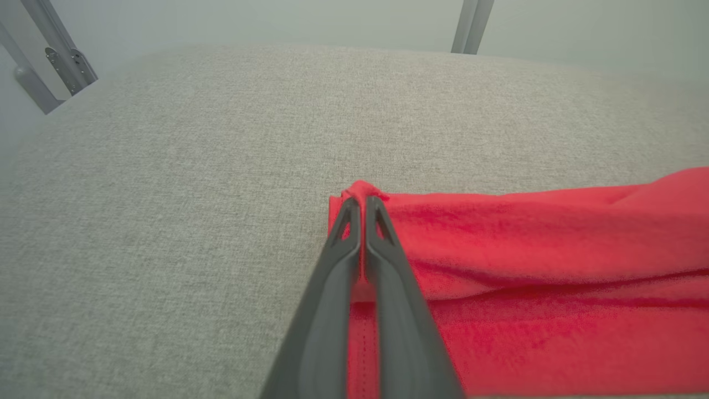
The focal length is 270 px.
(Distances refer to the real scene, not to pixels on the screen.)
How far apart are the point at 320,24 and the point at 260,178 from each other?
1.903ft

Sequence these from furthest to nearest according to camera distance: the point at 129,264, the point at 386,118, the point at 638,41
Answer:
the point at 638,41, the point at 386,118, the point at 129,264

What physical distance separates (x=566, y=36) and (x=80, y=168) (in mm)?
904

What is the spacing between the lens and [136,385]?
4.22 inches

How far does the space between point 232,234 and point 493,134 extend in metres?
0.205

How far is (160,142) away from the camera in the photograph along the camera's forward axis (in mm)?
203

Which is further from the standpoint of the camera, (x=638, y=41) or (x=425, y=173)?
(x=638, y=41)

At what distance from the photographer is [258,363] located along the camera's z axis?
11.5cm

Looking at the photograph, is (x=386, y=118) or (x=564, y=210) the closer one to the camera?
(x=564, y=210)

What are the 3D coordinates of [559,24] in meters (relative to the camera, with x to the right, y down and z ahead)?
(0.478, -0.383, 0.610)

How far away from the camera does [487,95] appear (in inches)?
10.31

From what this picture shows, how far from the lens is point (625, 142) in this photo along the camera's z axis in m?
0.217

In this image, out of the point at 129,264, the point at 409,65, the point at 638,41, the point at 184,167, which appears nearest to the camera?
the point at 129,264

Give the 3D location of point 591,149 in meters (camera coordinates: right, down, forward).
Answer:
(0.188, -0.030, 0.208)

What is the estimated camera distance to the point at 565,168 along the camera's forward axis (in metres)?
0.192

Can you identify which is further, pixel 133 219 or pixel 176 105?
pixel 176 105

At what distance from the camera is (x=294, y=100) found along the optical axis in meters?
0.246

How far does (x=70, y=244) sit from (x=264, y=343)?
0.130 meters

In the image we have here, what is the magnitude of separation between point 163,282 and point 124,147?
0.130 metres

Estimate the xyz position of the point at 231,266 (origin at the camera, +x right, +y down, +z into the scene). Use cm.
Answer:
(-6.5, 4.1, 14.0)

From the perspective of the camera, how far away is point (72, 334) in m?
0.116

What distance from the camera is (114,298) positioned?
12.7cm

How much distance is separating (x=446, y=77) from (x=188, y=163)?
262 millimetres
